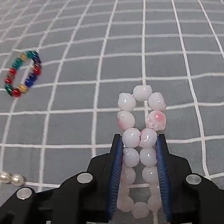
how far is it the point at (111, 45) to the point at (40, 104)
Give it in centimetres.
11.4 centimetres
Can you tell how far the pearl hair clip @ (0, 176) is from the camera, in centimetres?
16.5 centimetres
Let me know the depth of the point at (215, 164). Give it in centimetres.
14.9 centimetres
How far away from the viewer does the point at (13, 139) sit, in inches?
7.4 inches
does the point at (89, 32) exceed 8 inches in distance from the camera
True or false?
True
